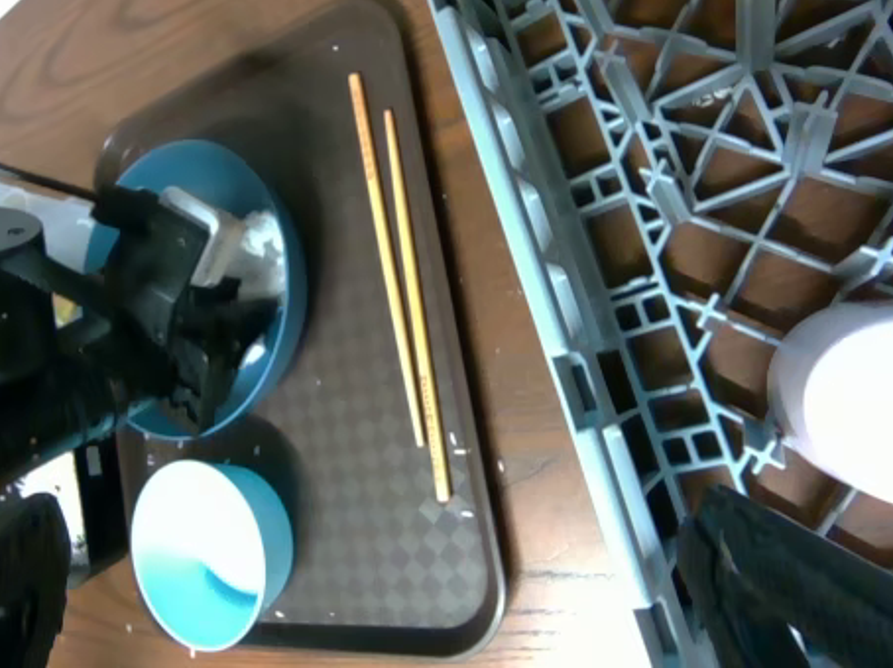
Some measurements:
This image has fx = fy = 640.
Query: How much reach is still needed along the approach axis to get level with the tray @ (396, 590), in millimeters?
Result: 208 millimeters in the pointing direction.
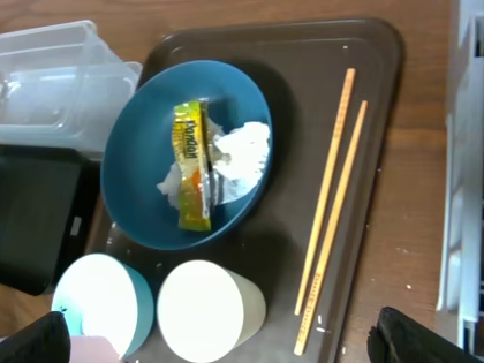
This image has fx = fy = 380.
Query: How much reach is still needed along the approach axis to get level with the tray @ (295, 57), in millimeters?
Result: 354 millimeters in the pointing direction.
